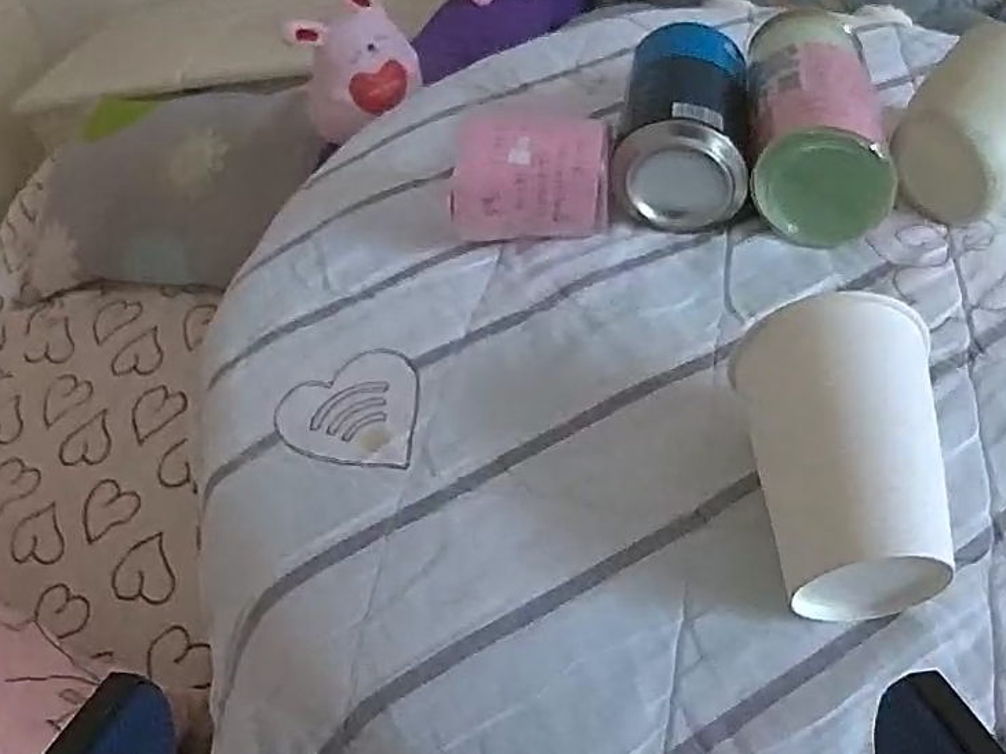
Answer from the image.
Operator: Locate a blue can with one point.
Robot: (x=686, y=128)
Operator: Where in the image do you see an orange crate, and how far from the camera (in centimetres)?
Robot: I don't see an orange crate.
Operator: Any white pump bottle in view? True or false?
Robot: False.
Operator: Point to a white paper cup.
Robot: (x=845, y=459)
